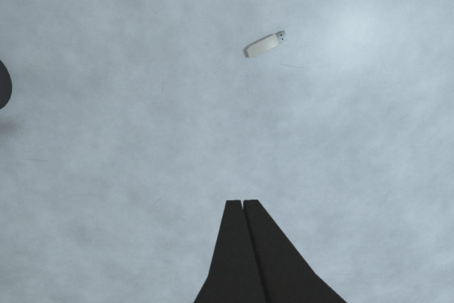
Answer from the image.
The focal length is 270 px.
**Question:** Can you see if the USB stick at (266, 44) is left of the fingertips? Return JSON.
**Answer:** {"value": false}

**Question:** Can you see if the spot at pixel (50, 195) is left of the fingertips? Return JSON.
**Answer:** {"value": true}

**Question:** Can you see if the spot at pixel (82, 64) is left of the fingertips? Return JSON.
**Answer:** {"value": true}

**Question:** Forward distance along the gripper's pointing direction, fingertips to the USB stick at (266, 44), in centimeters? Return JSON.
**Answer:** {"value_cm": 27.5}

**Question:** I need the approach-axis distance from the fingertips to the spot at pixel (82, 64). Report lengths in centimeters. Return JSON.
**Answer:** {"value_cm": 27.4}

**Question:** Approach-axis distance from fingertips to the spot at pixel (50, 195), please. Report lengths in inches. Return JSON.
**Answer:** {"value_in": 10.9}

